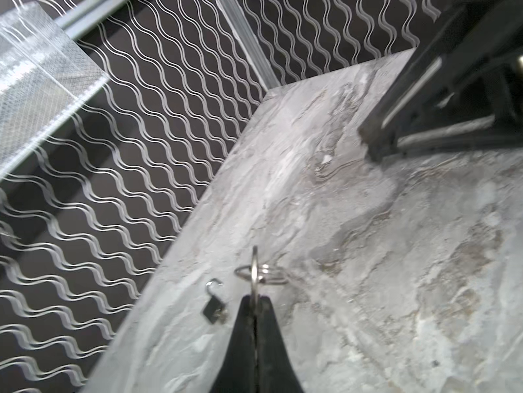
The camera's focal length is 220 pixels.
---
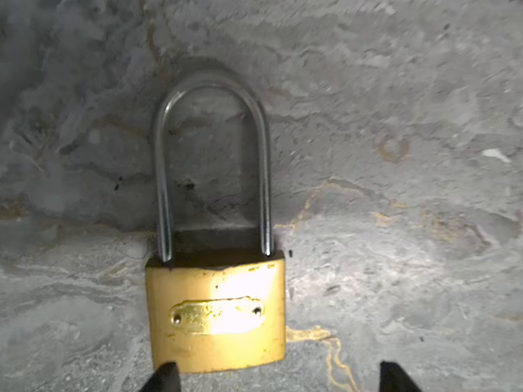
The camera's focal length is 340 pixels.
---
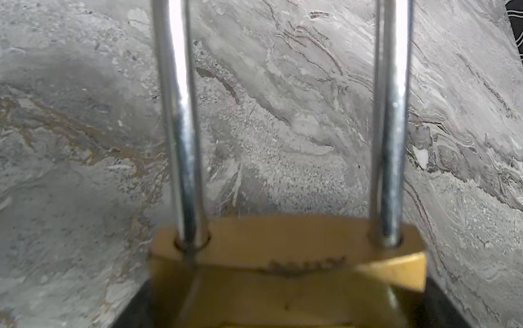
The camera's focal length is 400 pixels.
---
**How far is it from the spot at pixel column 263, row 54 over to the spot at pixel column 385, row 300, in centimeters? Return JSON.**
{"value_cm": 20.7}

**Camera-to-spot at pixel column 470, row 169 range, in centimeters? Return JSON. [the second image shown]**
{"value_cm": 15.3}

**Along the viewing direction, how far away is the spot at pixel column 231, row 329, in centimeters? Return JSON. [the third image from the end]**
{"value_cm": 33.6}

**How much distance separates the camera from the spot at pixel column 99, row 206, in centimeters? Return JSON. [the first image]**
{"value_cm": 45.7}

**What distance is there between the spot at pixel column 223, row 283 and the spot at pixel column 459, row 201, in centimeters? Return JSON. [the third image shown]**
{"value_cm": 33.8}

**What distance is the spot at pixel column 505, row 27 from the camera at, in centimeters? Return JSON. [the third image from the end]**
{"value_cm": 8.5}

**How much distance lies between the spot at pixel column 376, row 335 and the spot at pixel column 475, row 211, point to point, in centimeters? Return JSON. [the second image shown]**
{"value_cm": 7.4}

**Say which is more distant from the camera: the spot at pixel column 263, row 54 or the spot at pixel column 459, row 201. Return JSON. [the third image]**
{"value": "spot at pixel column 459, row 201"}

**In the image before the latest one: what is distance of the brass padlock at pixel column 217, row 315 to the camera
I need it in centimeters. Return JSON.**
{"value_cm": 14.3}

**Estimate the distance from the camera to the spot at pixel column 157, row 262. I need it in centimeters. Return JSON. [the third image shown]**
{"value_cm": 8.0}

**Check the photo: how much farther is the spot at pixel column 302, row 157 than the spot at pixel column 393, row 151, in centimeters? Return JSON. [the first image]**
{"value_cm": 32.6}

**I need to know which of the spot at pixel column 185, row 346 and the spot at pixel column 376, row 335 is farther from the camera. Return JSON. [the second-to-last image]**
{"value": "spot at pixel column 376, row 335"}

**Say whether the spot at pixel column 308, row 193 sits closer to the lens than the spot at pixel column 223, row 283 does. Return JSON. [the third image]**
{"value": false}

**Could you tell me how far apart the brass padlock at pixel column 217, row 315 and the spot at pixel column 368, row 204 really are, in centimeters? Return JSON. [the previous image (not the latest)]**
{"value_cm": 8.0}

